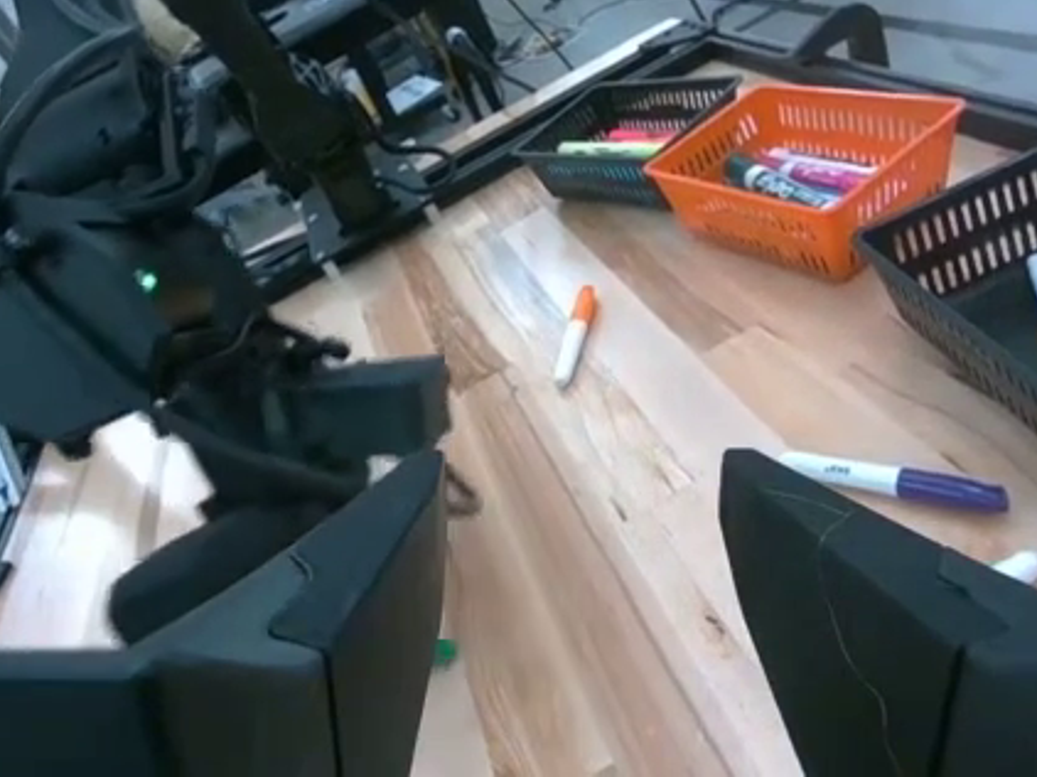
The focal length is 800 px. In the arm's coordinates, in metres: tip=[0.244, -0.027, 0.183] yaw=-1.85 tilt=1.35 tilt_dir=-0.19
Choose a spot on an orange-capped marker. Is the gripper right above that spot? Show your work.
Orange-capped marker: at (583, 313)
Spot straight below the gripper: below the picture
Offset right in the picture ≈ -0.036 m
Offset up in the picture ≈ 0.342 m
Picture right, in the arm's axes = (cos(yaw), sin(yaw)) = (cos(-1.85), sin(-1.85)) = (-0.276, -0.961)
Picture up, in the arm's axes = (-sin(yaw), cos(yaw)) = (0.961, -0.276)
Move = offset right · picture right + offset up · picture up = -0.036 · (-0.276, -0.961) + 0.342 · (0.961, -0.276) = (0.339, -0.060) m
New position = tip + move = (0.244, -0.027) + (0.339, -0.060) = (0.583, -0.087) m
Distance to move = √(0.339² + (-0.060)²) = 0.344 m
Lined up (within 0.02 m)? 0.344 ≥ 0.02, so no
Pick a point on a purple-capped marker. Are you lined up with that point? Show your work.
Purple-capped marker: at (905, 483)
Spot straight below the gripper: below the picture
Offset right in the picture ≈ 0.082 m
Offset up in the picture ≈ 0.145 m
Picture right, in the arm's axes = (cos(yaw), sin(yaw)) = (cos(-1.85), sin(-1.85)) = (-0.276, -0.961)
Picture up, in the arm's axes = (-sin(yaw), cos(yaw)) = (0.961, -0.276)
Move = offset right · picture right + offset up · picture up = 0.082 · (-0.276, -0.961) + 0.145 · (0.961, -0.276) = (0.117, -0.119) m
New position = tip + move = (0.244, -0.027) + (0.117, -0.119) = (0.361, -0.146) m
Distance to move = √(0.117² + (-0.119)²) = 0.167 m
Lined up (within 0.02 m)? 0.167 ≥ 0.02, so no
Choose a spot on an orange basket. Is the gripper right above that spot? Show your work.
Orange basket: at (878, 129)
Spot straight below the gripper: below the picture
Offset right in the picture ≈ 0.162 m
Offset up in the picture ≈ 0.377 m
Picture right, in the arm's axes = (cos(yaw), sin(yaw)) = (cos(-1.85), sin(-1.85)) = (-0.276, -0.961)
Picture up, in the arm's axes = (-sin(yaw), cos(yaw)) = (0.961, -0.276)
Move = offset right · picture right + offset up · picture up = 0.162 · (-0.276, -0.961) + 0.377 · (0.961, -0.276) = (0.318, -0.260) m
New position = tip + move = (0.244, -0.027) + (0.318, -0.260) = (0.562, -0.287) m
Distance to move = √(0.318² + (-0.260)²) = 0.411 m
Lined up (within 0.02 m)? 0.411 ≥ 0.02, so no
